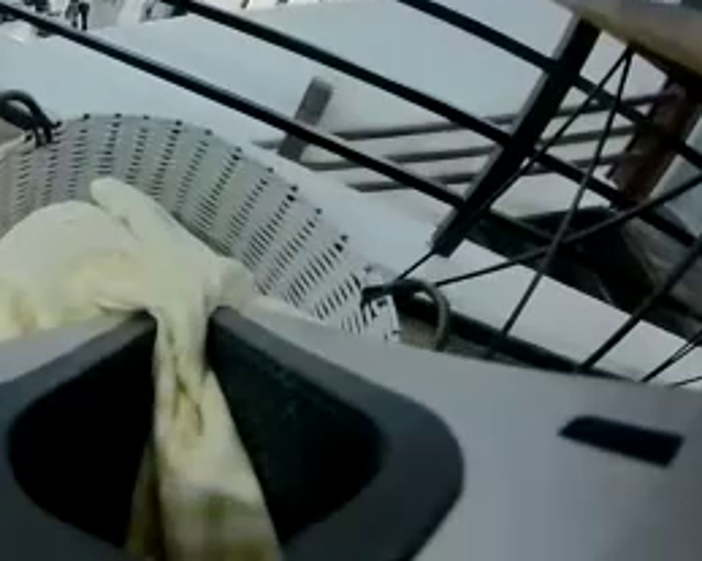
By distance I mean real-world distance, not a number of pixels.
the spot at pixel (33, 166) / the spot at pixel (126, 131) distance:
11.9 centimeters
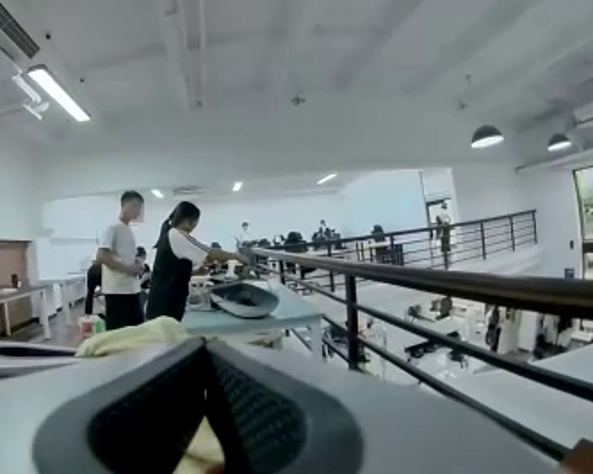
the spot at pixel (284, 302) / the spot at pixel (282, 170) distance:
288.8 centimeters
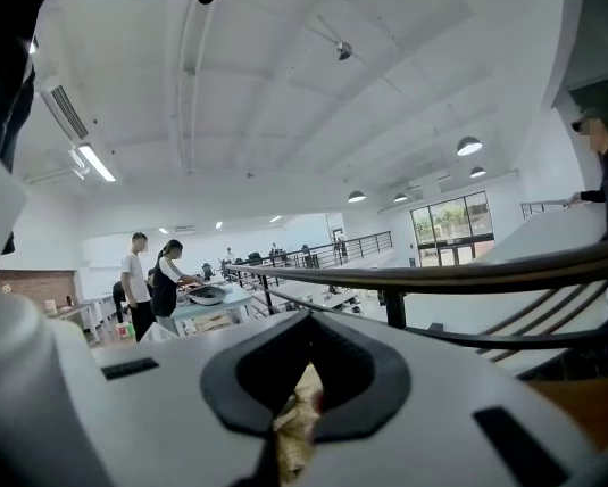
the spot at pixel (330, 149) / the spot at pixel (394, 217) distance:
398.5 centimeters
